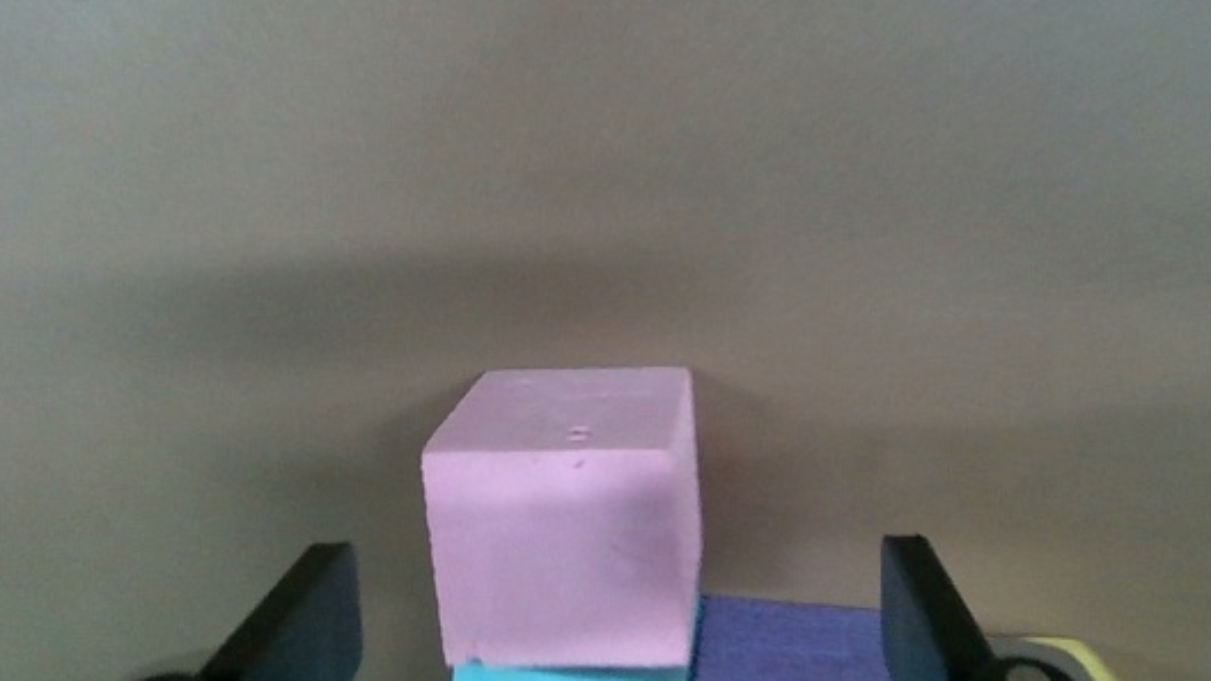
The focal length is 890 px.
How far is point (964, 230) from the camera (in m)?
0.258
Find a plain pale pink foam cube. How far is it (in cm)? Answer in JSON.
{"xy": [556, 473], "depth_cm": 21.7}
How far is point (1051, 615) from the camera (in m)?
0.278
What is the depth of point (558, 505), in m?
0.218
